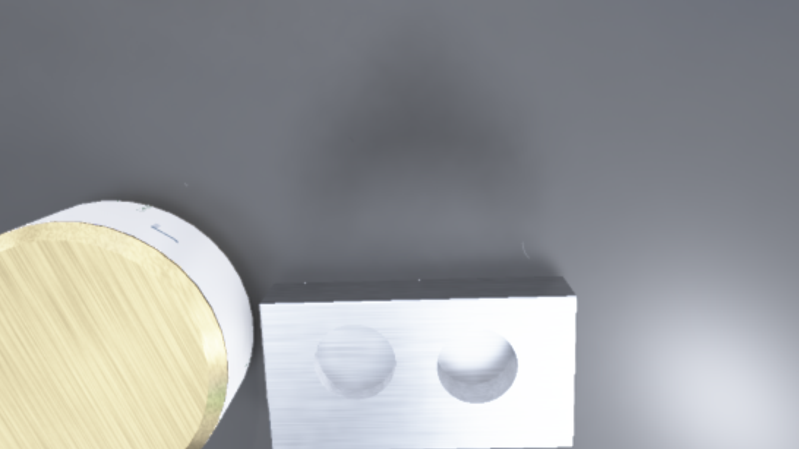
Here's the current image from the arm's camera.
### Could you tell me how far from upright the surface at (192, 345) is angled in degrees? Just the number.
90

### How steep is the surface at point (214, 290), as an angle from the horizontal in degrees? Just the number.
90

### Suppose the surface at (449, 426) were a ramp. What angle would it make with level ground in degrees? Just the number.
0

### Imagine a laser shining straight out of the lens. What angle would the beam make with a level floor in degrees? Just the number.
75

